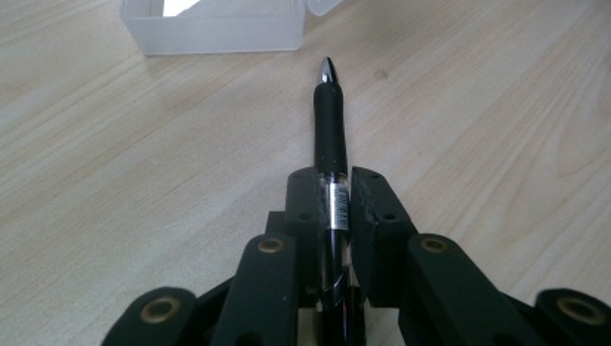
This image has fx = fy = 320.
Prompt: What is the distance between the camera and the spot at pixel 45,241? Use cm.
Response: 10.4 centimetres

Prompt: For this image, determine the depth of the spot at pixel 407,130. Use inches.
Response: 5.2 inches

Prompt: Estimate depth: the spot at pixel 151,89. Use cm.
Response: 13.1 centimetres

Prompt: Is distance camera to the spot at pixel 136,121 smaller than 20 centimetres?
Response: yep

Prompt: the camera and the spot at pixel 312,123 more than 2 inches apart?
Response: yep

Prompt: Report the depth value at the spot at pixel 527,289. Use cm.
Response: 11.0 centimetres

